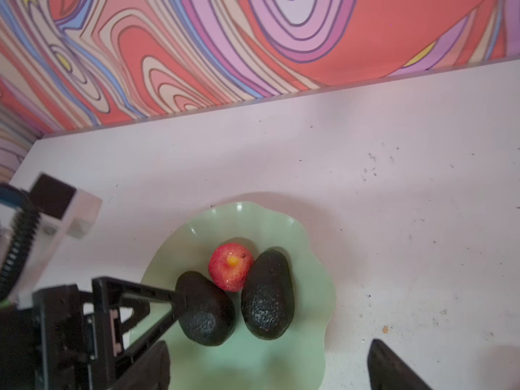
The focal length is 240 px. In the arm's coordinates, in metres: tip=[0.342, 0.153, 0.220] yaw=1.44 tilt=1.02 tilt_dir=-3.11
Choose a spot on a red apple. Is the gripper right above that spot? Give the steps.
Red apple: at (231, 261)
Where the gripper would land: (306, 360)
Error right in the picture ≈ -0.081 m
Error up in the picture ≈ 0.098 m
Picture right, in the arm's axes = (cos(yaw), sin(yaw)) = (cos(1.44), sin(1.44)) = (0.130, 0.991)
Picture up, in the arm's axes = (-sin(yaw), cos(yaw)) = (-0.991, 0.130)
Move = error right · picture right + error up · picture up = -0.081 · (0.130, 0.991) + 0.098 · (-0.991, 0.130) = (-0.108, -0.068) m
New position = tip + move = (0.342, 0.153) + (-0.108, -0.068) = (0.234, 0.085) m
Length of the move = √((-0.108)² + (-0.068)²) = 0.128 m
Lined up (within 0.02 m)? 0.128 ≥ 0.02, so no
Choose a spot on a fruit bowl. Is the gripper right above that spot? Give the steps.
Fruit bowl: at (238, 381)
Where the gripper would land: (306, 360)
Error right in the picture ≈ -0.078 m
Error up in the picture ≈ -0.017 m
Picture right, in the arm's axes = (cos(yaw), sin(yaw)) = (cos(1.44), sin(1.44)) = (0.130, 0.991)
Picture up, in the arm's axes = (-sin(yaw), cos(yaw)) = (-0.991, 0.130)
Move = error right · picture right + error up · picture up = -0.078 · (0.130, 0.991) + (-0.017) · (-0.991, 0.130) = (0.007, -0.080) m
New position = tip + move = (0.342, 0.153) + (0.007, -0.080) = (0.349, 0.073) m
Length of the move = √(0.007² + (-0.080)²) = 0.080 m
Lined up (within 0.02 m)? 0.080 ≥ 0.02, so no
